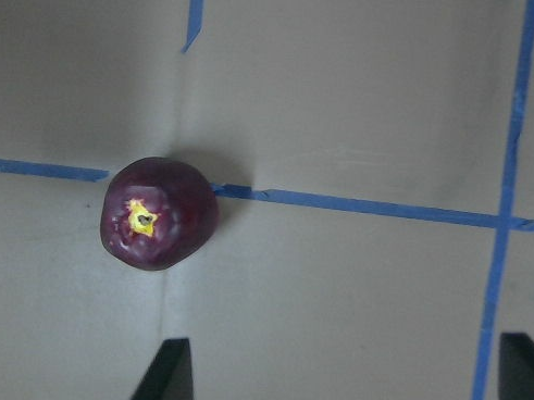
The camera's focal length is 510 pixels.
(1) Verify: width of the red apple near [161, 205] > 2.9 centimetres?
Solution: yep
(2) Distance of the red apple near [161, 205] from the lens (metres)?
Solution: 0.317 metres
